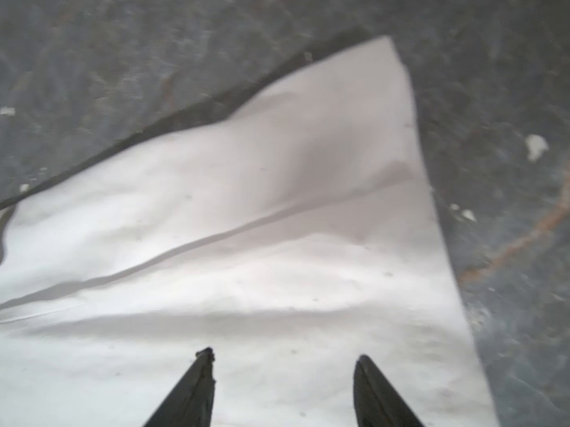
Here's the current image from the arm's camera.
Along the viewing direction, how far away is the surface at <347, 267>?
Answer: Roughly 5.7 inches.
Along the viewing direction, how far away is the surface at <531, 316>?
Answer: Roughly 5.0 inches.
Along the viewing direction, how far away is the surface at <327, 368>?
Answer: Roughly 6.0 inches.
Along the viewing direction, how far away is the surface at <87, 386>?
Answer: Roughly 7.6 inches.
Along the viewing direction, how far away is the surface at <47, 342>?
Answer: Roughly 7.8 inches.
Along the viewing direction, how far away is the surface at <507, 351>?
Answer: Roughly 5.2 inches.
